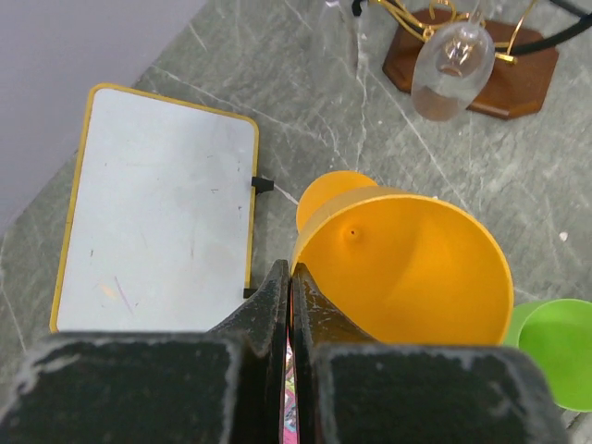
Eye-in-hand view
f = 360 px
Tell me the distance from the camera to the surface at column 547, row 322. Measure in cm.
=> approximately 34.6 cm
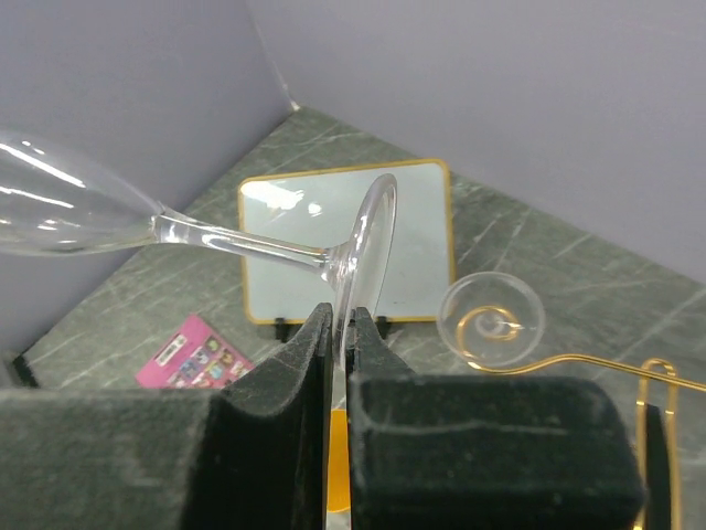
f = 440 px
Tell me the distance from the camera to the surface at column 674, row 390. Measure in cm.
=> approximately 47.4 cm
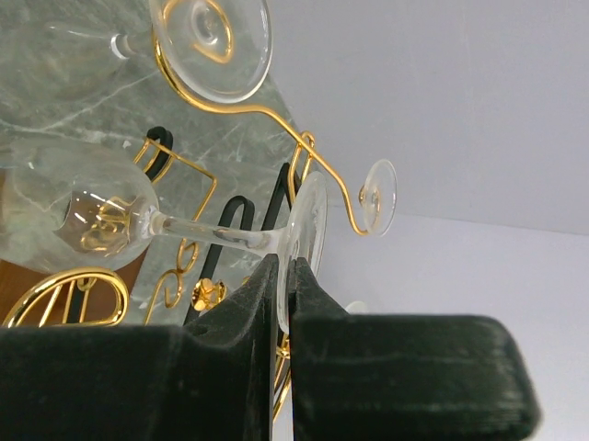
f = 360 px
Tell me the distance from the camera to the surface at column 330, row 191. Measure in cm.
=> approximately 74.3 cm
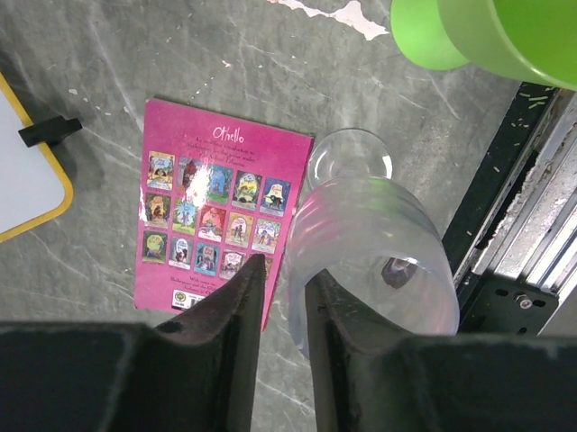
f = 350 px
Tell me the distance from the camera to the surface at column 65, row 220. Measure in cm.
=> approximately 32.2 cm
